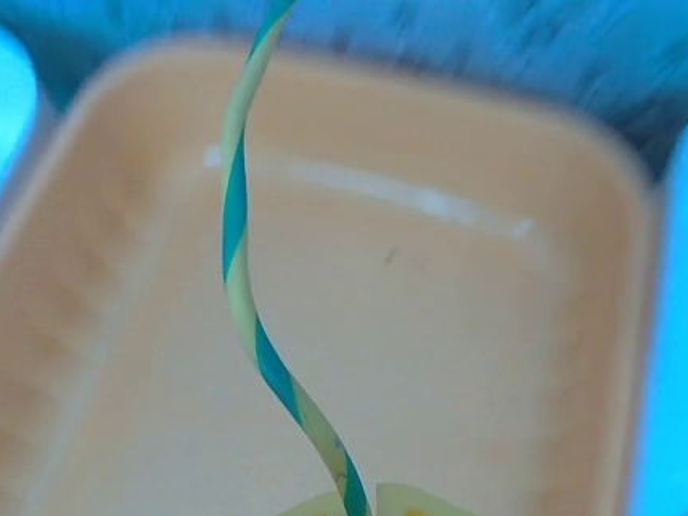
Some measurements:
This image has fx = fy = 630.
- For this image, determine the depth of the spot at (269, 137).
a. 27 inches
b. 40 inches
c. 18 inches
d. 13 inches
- d. 13 inches
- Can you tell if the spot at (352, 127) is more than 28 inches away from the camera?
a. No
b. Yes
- a. No
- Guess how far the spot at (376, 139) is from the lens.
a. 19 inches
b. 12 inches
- b. 12 inches
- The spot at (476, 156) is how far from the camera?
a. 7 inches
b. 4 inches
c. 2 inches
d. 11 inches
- d. 11 inches
